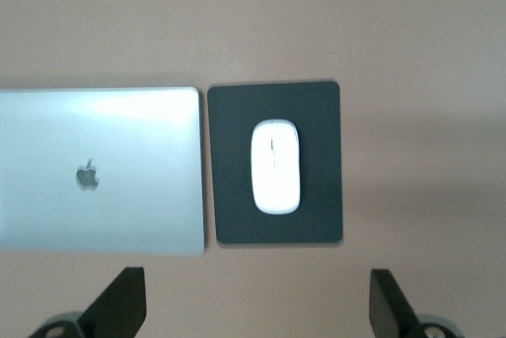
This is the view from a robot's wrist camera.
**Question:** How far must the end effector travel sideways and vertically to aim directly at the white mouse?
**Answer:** 0.2 centimetres to the right, then 2.3 centimetres up

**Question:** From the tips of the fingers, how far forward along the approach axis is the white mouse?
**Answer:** 29.5 centimetres

